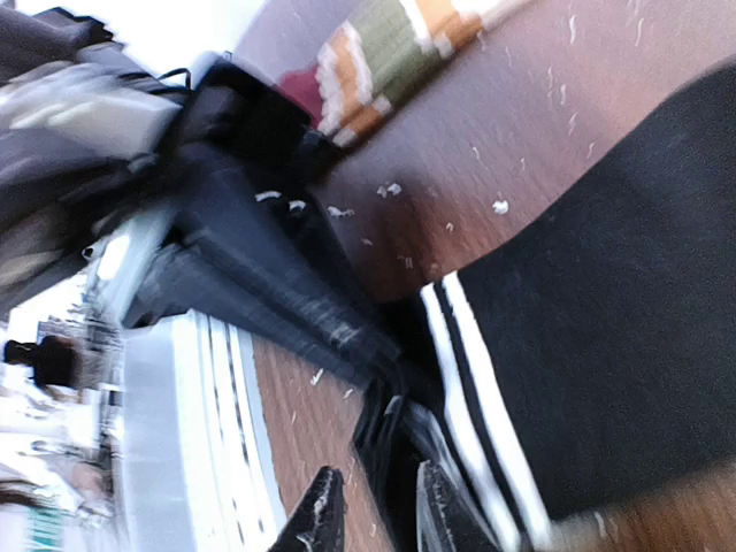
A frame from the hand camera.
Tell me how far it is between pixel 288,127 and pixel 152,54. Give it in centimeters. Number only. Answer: 56.7
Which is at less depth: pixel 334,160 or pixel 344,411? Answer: pixel 344,411
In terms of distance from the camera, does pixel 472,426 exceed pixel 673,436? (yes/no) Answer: yes
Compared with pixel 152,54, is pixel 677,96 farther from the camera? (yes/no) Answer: no
